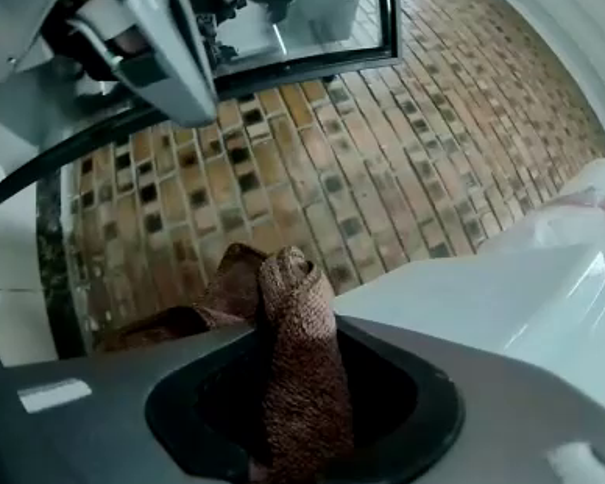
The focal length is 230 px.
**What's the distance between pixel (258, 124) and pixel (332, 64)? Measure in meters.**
0.231 m

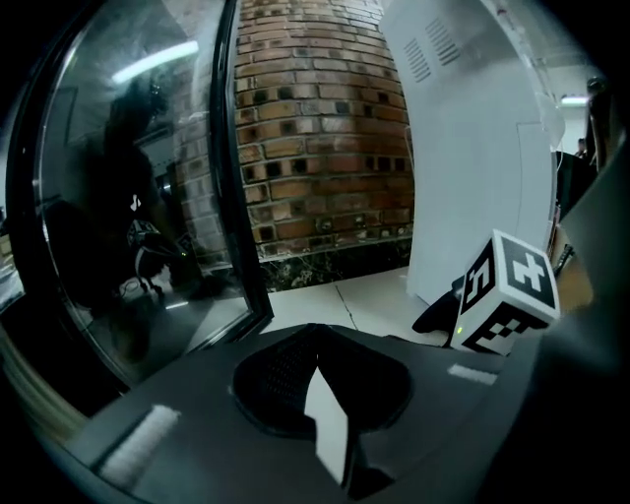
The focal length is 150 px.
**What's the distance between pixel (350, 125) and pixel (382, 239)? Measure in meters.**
0.386 m

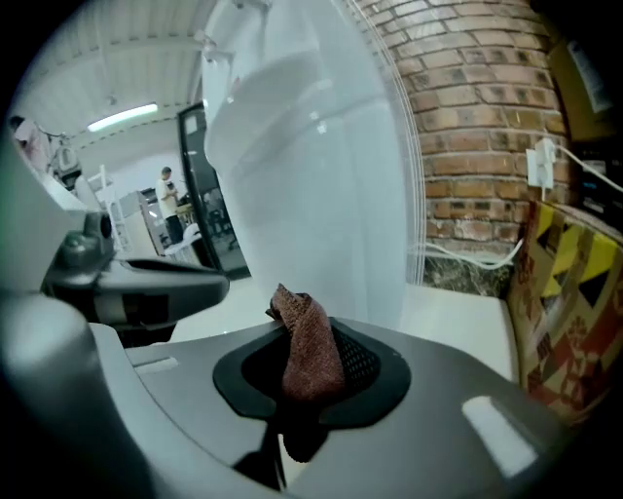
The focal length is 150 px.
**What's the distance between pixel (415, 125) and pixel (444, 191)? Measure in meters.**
0.204 m

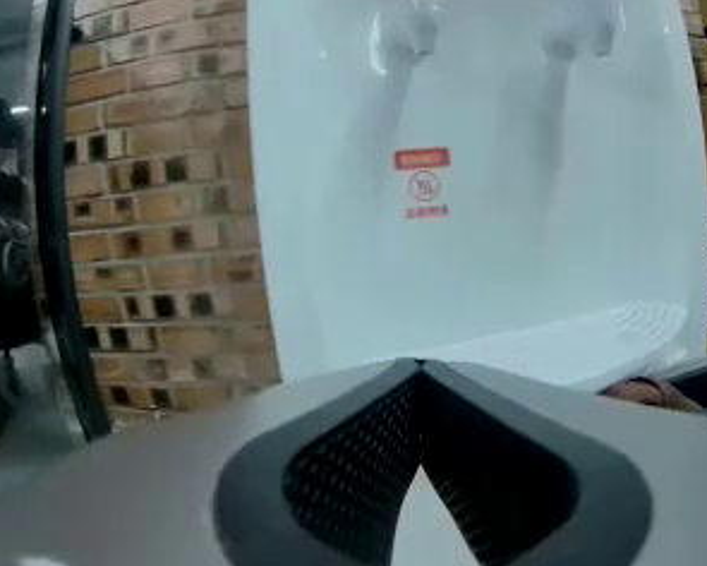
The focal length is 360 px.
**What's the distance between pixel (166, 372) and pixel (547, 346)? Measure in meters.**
0.687 m

